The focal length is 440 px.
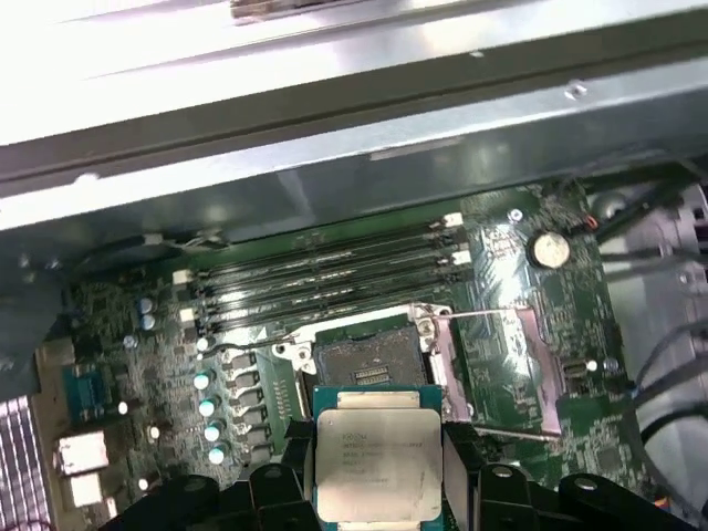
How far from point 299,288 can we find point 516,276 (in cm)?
12.4

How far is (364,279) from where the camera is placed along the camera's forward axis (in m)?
0.25

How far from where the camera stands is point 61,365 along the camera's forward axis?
0.23 metres

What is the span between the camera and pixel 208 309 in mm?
242

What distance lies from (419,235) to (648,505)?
0.561ft

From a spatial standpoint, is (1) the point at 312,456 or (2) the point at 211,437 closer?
(1) the point at 312,456

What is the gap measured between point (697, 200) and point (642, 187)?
0.03 metres

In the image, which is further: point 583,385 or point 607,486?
point 583,385

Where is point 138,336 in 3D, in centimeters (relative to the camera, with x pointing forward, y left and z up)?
(24.8, 12.1, -3.7)

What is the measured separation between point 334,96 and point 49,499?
231 mm

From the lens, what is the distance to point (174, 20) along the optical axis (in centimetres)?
27.4

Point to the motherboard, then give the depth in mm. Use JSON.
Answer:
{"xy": [520, 376], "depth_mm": 249}

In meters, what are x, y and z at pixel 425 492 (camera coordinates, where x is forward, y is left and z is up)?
(0.150, -0.025, -0.076)

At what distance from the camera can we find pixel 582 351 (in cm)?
25.1

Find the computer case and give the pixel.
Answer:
(365, 166)

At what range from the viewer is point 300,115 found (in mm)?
100

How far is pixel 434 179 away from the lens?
0.20 m

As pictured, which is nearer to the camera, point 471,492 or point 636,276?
point 471,492

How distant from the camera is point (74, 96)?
270 millimetres
